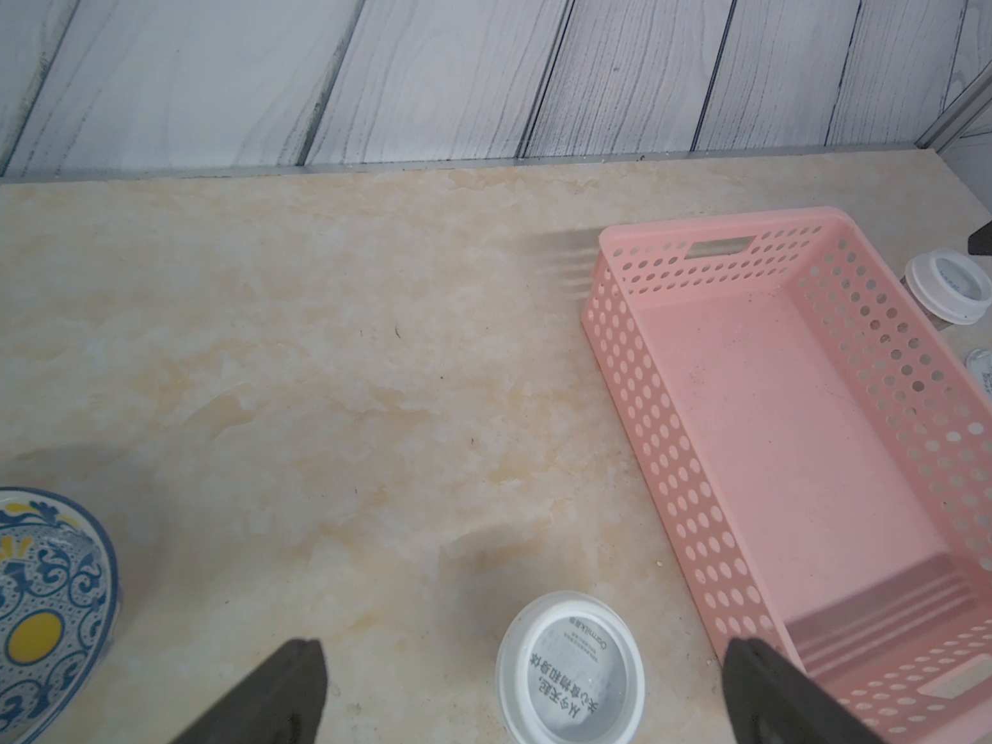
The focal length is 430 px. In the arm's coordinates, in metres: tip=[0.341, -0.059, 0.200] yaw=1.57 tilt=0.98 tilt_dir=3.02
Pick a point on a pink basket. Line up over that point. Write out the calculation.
Pink basket: pixel (878, 537)
Where the gripper would land: (456, 652)
Offset right in the image ~ 0.324 m
Offset up in the image ~ 0.074 m
Image right, in the arm's axes = (cos(yaw), sin(yaw)) = (cos(1.57), sin(1.57)) = (0.001, 1.000)
Image up, in the arm's axes = (-sin(yaw), cos(yaw)) = (-1.000, 0.001)
Move = offset right * image right + offset up * image up = 0.324 * (0.001, 1.000) + 0.074 * (-1.000, 0.001) = (-0.074, 0.324) m
Target = tip + move = (0.341, -0.059) + (-0.074, 0.324) = (0.267, 0.265) m
Length of the move = sqrt((-0.074)**2 + 0.324**2) = 0.332 m
Lined up before moving (within 0.02 m)? 0.332 >= 0.02, so no
